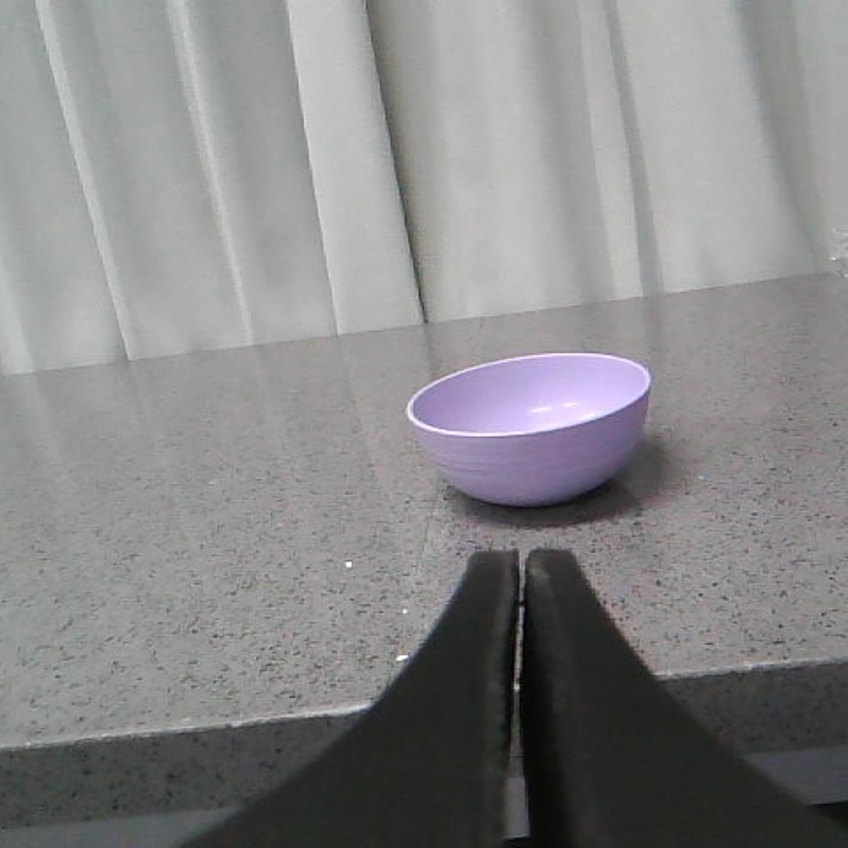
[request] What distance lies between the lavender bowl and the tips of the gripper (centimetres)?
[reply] 40.9 cm
